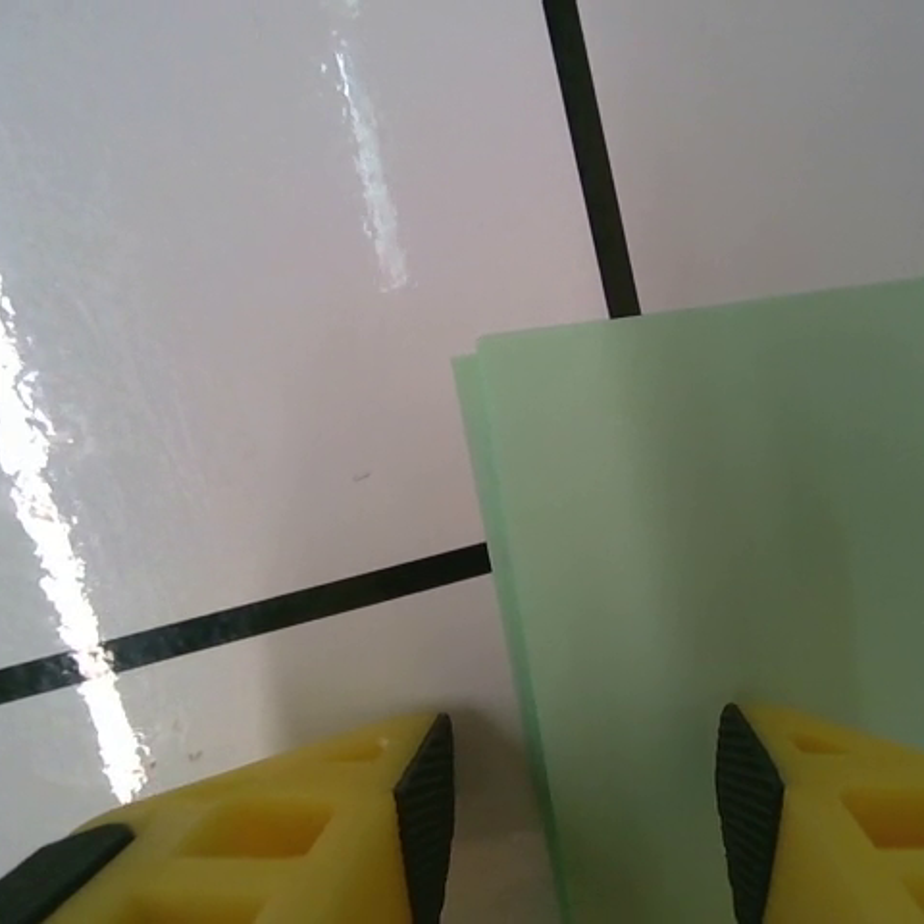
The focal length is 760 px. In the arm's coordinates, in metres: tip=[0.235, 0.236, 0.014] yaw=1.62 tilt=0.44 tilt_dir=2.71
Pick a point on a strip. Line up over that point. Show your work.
Strip: at (176, 640)
Where the gripper would land: (580, 735)
Error right in the picture: about -0.048 m
Error up in the picture: about 0.015 m
Picture right, in the arm's axes = (cos(yaw), sin(yaw)) = (cos(1.62), sin(1.62)) = (-0.049, 0.999)
Picture up, in the arm's axes = (-sin(yaw), cos(yaw)) = (-0.999, -0.049)
Move = error right * picture right + error up * picture up = -0.048 * (-0.049, 0.999) + 0.015 * (-0.999, -0.049) = (-0.013, -0.049) m
New position = tip + move = (0.235, 0.236) + (-0.013, -0.049) = (0.222, 0.187) m
Length of the move = sqrt((-0.013)^2 + (-0.049)^2) = 0.051 m
Lined up before moving (within 0.02 m)? 0.051 >= 0.02, so no
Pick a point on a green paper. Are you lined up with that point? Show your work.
Green paper: at (882, 509)
Where the gripper would land: (580, 735)
Error right in the picture: about 0.041 m
Error up in the picture: about 0.028 m
Picture right, in the arm's axes = (cos(yaw), sin(yaw)) = (cos(1.62), sin(1.62)) = (-0.049, 0.999)
Picture up, in the arm's axes = (-sin(yaw), cos(yaw)) = (-0.999, -0.049)
Move = error right * picture right + error up * picture up = 0.041 * (-0.049, 0.999) + 0.028 * (-0.999, -0.049) = (-0.030, 0.040) m
New position = tip + move = (0.235, 0.236) + (-0.030, 0.040) = (0.205, 0.276) m
Length of the move = sqrt((-0.030)^2 + 0.040^2) = 0.050 m
Lined up (within 0.02 m)? 0.050 >= 0.02, so no
